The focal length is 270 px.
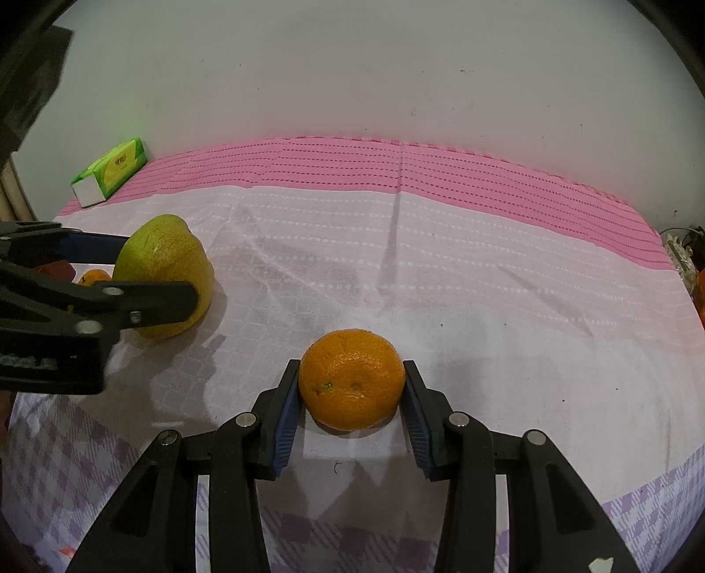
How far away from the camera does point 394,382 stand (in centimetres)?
9.7

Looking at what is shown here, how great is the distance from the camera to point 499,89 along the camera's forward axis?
23.0cm

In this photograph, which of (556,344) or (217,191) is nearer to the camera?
(556,344)

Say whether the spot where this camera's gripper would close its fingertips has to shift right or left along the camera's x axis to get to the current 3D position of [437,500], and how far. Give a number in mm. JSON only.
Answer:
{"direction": "right", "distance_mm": 35}

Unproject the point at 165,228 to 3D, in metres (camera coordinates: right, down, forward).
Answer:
(-0.091, -0.035, 0.108)

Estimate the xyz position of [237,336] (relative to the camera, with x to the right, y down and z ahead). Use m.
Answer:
(-0.061, 0.020, 0.138)

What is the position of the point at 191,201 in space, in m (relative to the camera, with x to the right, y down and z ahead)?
(-0.167, -0.103, 0.237)

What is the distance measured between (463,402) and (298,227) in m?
0.162

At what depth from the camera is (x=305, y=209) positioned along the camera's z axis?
0.214 m

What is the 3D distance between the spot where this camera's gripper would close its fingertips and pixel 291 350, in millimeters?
33

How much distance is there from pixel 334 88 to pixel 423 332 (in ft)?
1.067

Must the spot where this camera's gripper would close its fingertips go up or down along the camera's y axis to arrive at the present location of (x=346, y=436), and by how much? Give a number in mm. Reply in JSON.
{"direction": "down", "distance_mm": 23}

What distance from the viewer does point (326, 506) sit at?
0.087 meters

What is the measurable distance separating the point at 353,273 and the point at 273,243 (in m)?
0.065

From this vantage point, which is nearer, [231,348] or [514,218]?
[231,348]

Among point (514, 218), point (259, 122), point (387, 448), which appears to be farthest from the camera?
point (259, 122)

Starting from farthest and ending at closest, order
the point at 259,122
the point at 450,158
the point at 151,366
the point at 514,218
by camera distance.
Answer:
the point at 259,122 > the point at 450,158 > the point at 514,218 > the point at 151,366

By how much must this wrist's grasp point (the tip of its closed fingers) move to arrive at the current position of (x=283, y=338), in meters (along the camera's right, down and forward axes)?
(-0.036, -0.016, 0.009)

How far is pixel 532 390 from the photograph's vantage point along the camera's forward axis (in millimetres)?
114

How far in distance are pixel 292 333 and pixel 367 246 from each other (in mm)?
81

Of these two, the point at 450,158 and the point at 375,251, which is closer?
the point at 375,251

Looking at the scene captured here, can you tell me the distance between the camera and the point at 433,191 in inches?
9.30

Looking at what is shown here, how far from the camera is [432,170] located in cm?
26.6

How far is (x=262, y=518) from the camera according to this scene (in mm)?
81

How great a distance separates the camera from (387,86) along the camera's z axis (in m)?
0.263

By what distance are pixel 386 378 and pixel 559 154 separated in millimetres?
414

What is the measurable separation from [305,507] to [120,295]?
0.353 ft
